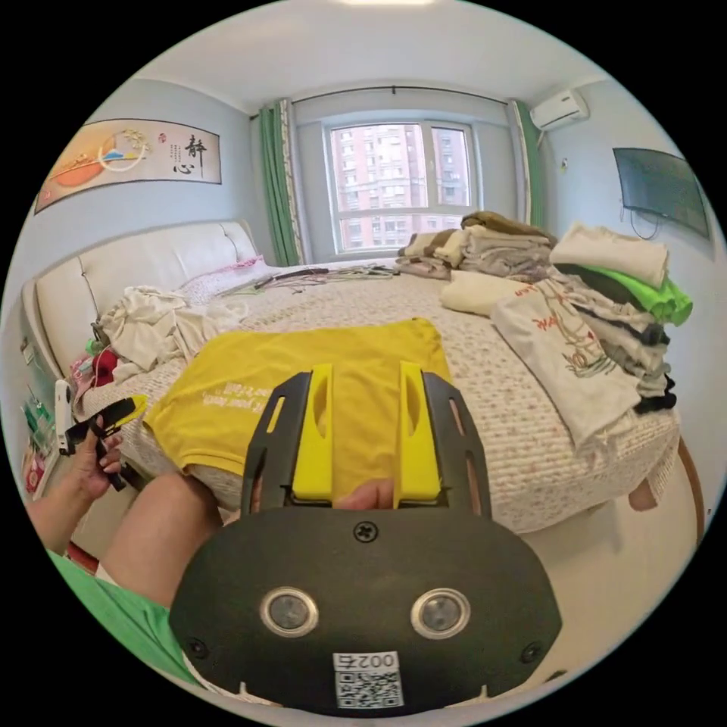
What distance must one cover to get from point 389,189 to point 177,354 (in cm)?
297.4

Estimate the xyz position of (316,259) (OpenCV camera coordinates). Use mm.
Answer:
(-666, -1461, 2574)

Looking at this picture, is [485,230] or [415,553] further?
[485,230]

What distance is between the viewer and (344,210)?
234.9 centimetres

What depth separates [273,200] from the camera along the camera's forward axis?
197.4 centimetres

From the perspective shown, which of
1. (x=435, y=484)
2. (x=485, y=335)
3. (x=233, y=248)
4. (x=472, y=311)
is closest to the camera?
(x=435, y=484)

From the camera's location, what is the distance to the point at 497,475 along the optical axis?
208 millimetres

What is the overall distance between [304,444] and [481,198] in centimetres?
330.5

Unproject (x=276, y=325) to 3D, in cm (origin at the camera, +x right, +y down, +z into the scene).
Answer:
(-28.6, -14.1, 63.7)

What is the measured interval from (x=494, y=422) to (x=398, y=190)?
3.076 metres

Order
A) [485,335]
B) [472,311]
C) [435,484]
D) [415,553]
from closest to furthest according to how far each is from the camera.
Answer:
[415,553] → [435,484] → [485,335] → [472,311]

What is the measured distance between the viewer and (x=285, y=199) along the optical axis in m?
1.976

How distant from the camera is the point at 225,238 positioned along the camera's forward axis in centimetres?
150.4

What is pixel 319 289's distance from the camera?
3.311 ft

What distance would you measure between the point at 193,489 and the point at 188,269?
161.6cm

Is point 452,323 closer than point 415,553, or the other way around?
point 415,553

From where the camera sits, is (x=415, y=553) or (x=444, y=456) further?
(x=444, y=456)

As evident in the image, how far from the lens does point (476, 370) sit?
342 millimetres

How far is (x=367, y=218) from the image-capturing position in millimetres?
2407

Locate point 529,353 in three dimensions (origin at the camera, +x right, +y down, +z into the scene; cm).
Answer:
(29.9, -2.9, 32.1)

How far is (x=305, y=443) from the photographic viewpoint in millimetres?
73

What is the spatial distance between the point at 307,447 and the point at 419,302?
0.692 m

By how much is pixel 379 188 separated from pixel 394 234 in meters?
0.662
